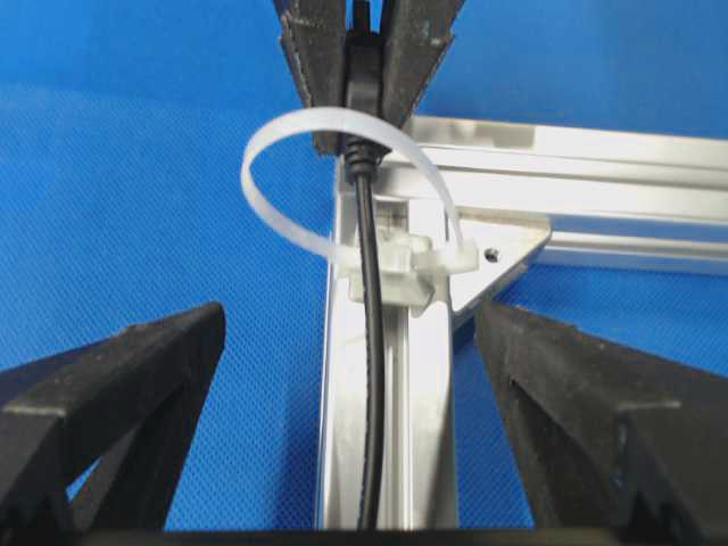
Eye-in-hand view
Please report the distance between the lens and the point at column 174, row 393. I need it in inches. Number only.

5.1

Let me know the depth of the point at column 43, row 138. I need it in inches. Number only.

8.8

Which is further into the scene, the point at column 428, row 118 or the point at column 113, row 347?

point at column 428, row 118

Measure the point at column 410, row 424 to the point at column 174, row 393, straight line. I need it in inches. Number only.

2.3

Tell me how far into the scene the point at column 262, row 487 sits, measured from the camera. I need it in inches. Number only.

7.1

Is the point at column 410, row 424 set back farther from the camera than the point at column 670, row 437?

Yes

